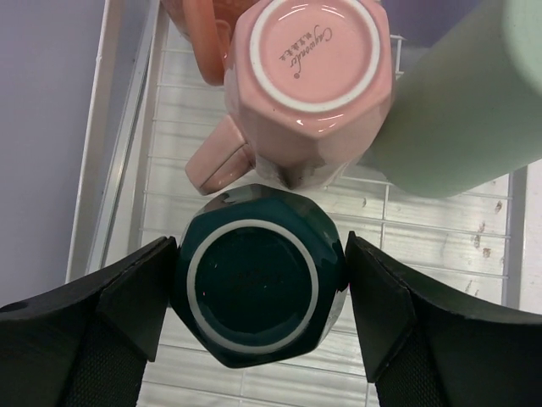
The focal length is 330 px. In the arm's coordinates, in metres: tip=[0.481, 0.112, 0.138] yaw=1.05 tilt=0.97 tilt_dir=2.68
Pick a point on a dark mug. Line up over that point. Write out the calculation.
Dark mug: pixel (258, 292)
Spot straight below the gripper: (258, 260)
Offset right in the picture ≈ 0.003 m
Offset up in the picture ≈ -0.010 m
Picture right, in the arm's axes = (cos(yaw), sin(yaw)) = (cos(1.05), sin(1.05)) = (0.498, 0.867)
Picture up, in the arm's axes = (-sin(yaw), cos(yaw)) = (-0.867, 0.498)
Move = offset right × picture right + offset up × picture up = 0.003 × (0.498, 0.867) + (-0.010) × (-0.867, 0.498) = (0.010, -0.002) m
Target = tip + move = (0.481, 0.112) + (0.010, -0.002) = (0.491, 0.110) m
Length of the move = √(0.010² + (-0.002)²) = 0.010 m
Lined up already (within 0.02 m)? 0.010 < 0.02, so yes
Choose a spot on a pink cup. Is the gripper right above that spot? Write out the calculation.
Pink cup: pixel (309, 78)
Spot straight below the gripper: (258, 260)
Offset right in the picture ≈ 0.022 m
Offset up in the picture ≈ 0.067 m
Picture right, in the arm's axes = (cos(yaw), sin(yaw)) = (cos(1.05), sin(1.05)) = (0.498, 0.867)
Picture up, in the arm's axes = (-sin(yaw), cos(yaw)) = (-0.867, 0.498)
Move = offset right × picture right + offset up × picture up = 0.022 × (0.498, 0.867) + 0.067 × (-0.867, 0.498) = (-0.047, 0.052) m
Target = tip + move = (0.481, 0.112) + (-0.047, 0.052) = (0.434, 0.164) m
Length of the move = √((-0.047)² + 0.052²) = 0.070 m
Lined up (within 0.02 m)? 0.070 ≥ 0.02, so no
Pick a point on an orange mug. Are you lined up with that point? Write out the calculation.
Orange mug: pixel (206, 21)
Spot straight below the gripper: (258, 260)
Offset right in the picture ≈ -0.028 m
Offset up in the picture ≈ 0.119 m
Picture right, in the arm's axes = (cos(yaw), sin(yaw)) = (cos(1.05), sin(1.05)) = (0.498, 0.867)
Picture up, in the arm's axes = (-sin(yaw), cos(yaw)) = (-0.867, 0.498)
Move = offset right × picture right + offset up × picture up = -0.028 × (0.498, 0.867) + 0.119 × (-0.867, 0.498) = (-0.117, 0.035) m
Target = tip + move = (0.481, 0.112) + (-0.117, 0.035) = (0.364, 0.147) m
Length of the move = √((-0.117)² + 0.035²) = 0.122 m
Lined up (within 0.02 m)? 0.122 ≥ 0.02, so no
